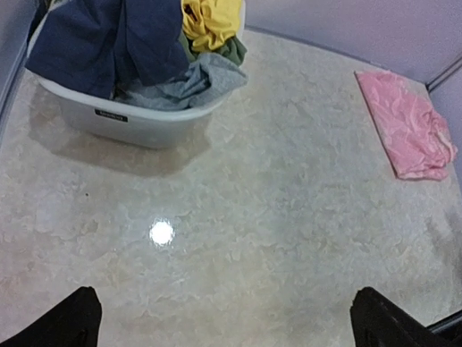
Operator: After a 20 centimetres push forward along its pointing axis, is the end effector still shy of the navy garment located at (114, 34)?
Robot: Yep
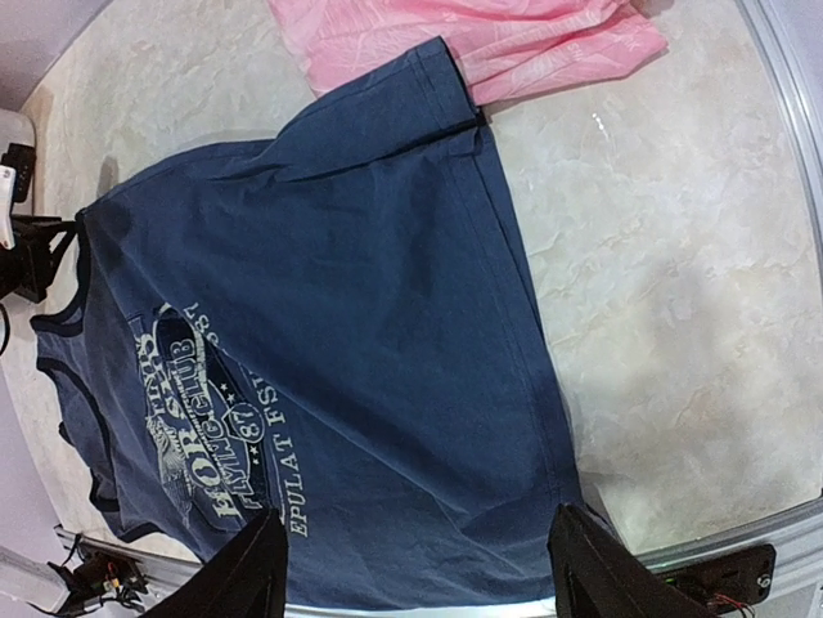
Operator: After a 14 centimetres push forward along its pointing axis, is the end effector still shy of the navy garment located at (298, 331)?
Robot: Yep
